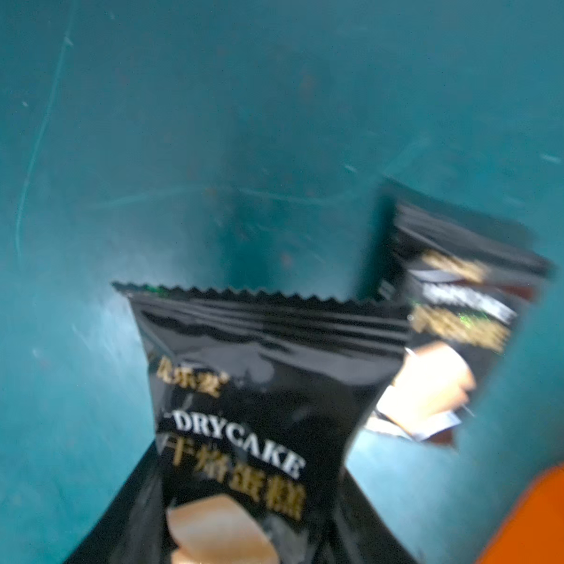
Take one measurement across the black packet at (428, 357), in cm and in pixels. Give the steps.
Physical span ~ 6.8 cm
Opposite edges: (399, 435), (476, 232)
Span in pixels = sqrt((476 - 399)**2 + (435 - 232)**2) = 217 px
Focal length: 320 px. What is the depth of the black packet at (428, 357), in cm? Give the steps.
Distance from the camera = focal length * physical span / span in pixels = 320 * 6.8 / 217 = 10.0 cm
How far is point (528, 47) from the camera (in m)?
0.09
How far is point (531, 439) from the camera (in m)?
0.13
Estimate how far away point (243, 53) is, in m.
0.09
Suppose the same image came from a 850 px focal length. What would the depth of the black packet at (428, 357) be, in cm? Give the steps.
Distance from the camera = focal length * physical span / span in pixels = 850 * 6.8 / 217 = 26.6 cm
